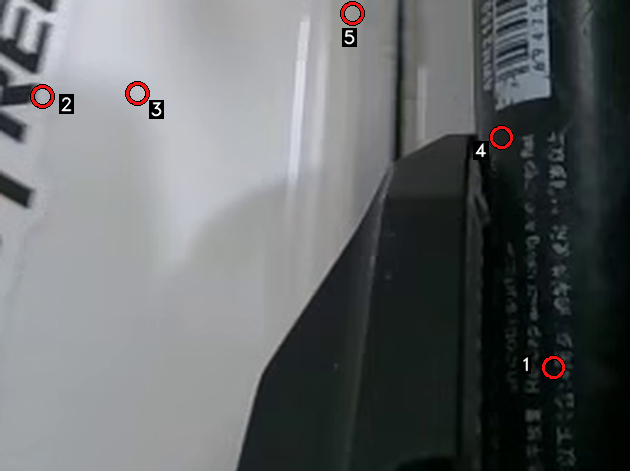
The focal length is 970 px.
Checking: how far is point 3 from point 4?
7.1 centimetres.

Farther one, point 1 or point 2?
Point 2.

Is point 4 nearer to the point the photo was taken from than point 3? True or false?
True.

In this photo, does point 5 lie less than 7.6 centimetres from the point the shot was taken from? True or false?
False.

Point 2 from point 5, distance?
6.1 centimetres.

